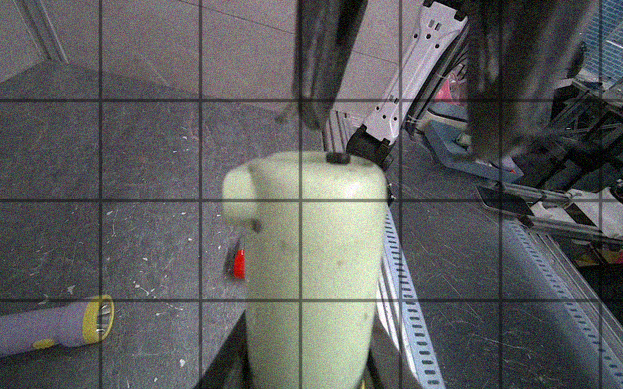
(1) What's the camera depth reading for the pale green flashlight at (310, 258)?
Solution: about 5.5 centimeters
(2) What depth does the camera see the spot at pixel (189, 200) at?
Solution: about 42.6 centimeters
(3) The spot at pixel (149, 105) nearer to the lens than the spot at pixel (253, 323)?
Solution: no
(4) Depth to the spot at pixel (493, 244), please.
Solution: about 54.9 centimeters
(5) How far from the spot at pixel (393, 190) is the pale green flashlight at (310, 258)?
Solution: about 56.3 centimeters
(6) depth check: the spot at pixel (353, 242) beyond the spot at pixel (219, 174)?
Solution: no
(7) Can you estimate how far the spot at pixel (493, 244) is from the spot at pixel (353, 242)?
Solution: about 64.3 centimeters
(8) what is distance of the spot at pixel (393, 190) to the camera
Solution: about 58.1 centimeters
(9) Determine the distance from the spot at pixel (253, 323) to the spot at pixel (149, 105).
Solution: about 66.0 centimeters
